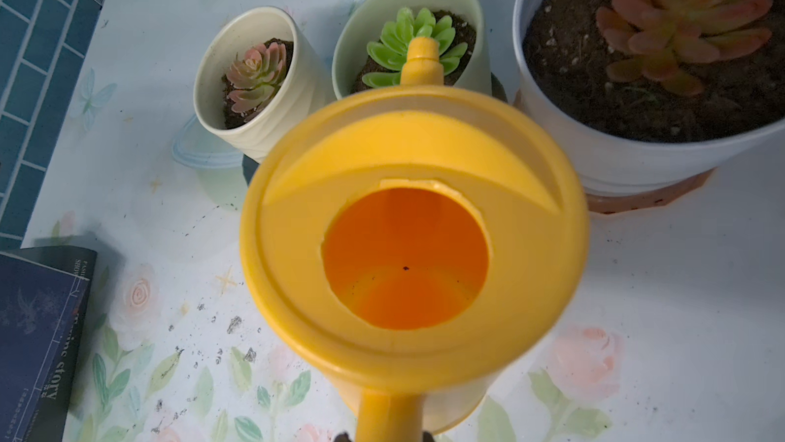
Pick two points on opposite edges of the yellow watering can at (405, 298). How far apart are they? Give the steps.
True size ≈ 7.7 cm
Edges: (246, 196), (507, 364)
Size in the image = √((507 - 246)² + (364 - 196)²) = 310 px
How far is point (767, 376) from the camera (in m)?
0.194
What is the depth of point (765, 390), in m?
0.194
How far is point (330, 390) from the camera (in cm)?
29.5
